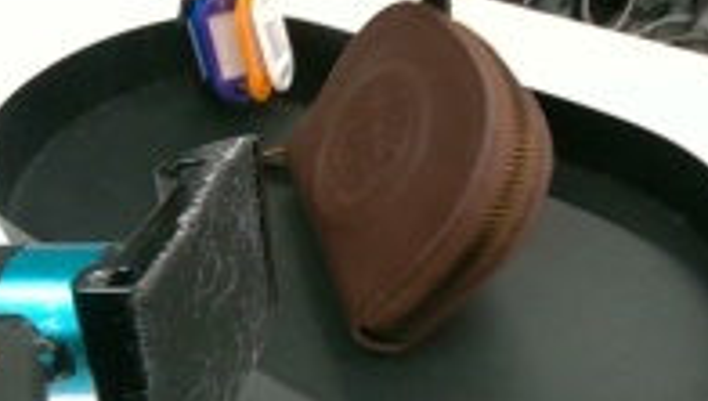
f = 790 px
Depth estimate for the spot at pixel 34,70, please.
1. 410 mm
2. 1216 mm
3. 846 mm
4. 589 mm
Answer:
1.
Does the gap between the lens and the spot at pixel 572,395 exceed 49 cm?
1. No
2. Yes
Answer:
1.
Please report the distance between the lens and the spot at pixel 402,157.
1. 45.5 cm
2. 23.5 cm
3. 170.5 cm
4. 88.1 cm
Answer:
2.
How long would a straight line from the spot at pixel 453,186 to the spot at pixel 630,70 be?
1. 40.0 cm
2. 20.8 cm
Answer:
2.
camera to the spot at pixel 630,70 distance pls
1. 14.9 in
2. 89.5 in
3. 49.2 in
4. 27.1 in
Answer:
1.
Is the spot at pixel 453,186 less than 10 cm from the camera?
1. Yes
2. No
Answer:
2.
